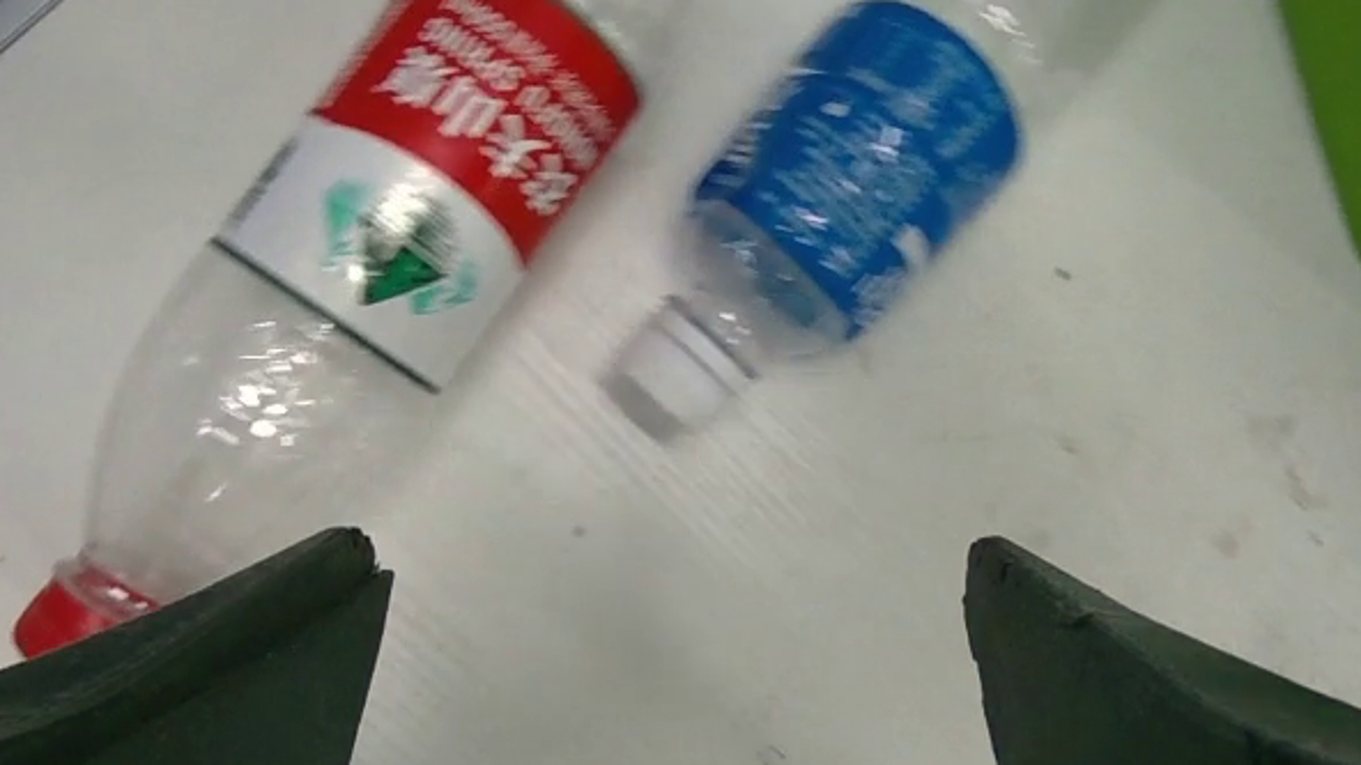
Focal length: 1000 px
Picture this frame reflected across its vertical center line. On which side of the blue label at 860,168, left or right, does the dark red label at 488,83 land?
Answer: Right.
Moving sideways at a steady speed, the bottle at 325,313 would exit the picture quickest by heading which way, right or left?
Answer: Left.
To drag the blue label at 860,168 away from the red cap at 60,605, should I pull it leftward in the picture?
Answer: No.
